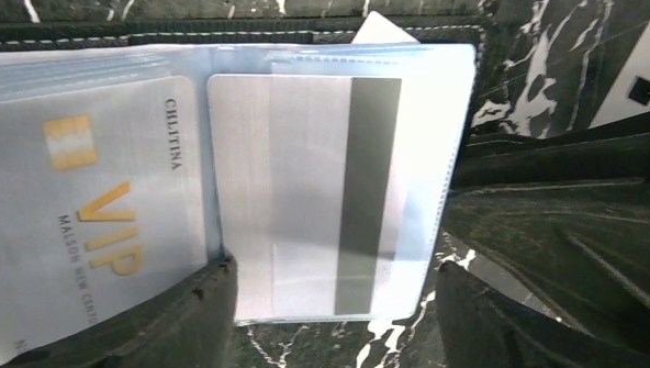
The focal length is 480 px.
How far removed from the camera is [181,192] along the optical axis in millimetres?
125

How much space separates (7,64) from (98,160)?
0.084ft

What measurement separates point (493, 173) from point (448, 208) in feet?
0.06

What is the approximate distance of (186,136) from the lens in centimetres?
11.7

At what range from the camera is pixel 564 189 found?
0.414 feet

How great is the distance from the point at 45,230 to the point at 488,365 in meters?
0.10

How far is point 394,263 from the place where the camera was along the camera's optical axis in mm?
161

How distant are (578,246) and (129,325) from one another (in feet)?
0.38

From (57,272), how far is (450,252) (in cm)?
14.3

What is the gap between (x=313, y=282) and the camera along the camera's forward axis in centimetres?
16.0

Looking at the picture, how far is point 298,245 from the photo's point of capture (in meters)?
0.15

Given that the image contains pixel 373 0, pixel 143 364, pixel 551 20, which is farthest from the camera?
pixel 551 20

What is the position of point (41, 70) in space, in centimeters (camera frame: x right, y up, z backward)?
(-5.9, 2.3, -10.1)

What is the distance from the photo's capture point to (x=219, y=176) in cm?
12.8

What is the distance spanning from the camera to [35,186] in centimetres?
10.8

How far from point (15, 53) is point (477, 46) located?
121 millimetres

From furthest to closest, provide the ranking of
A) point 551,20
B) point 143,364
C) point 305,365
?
point 305,365, point 551,20, point 143,364

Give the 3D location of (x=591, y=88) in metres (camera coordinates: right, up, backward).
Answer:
(0.100, 0.036, -0.177)

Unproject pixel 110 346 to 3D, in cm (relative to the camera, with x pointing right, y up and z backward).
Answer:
(-3.7, -2.8, -8.0)

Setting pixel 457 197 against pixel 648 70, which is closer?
pixel 457 197

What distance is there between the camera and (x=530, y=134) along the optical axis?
0.18m

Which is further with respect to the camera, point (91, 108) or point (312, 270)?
point (312, 270)
